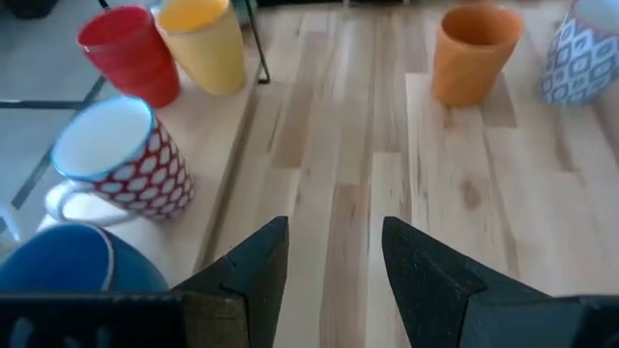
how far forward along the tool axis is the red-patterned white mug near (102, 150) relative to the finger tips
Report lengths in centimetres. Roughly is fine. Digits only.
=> 16
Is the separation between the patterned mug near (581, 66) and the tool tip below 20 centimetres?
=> No
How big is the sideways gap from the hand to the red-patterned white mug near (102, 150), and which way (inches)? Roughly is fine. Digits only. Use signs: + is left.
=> 7
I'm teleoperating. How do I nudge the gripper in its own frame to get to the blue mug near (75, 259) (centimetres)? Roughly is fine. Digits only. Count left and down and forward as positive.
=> [19, 8, 10]
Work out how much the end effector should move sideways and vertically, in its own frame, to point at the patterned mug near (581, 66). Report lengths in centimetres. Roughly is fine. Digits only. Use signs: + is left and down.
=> [-28, -5]
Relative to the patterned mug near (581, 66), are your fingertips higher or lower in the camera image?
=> Lower
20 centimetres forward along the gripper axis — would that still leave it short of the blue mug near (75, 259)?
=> No
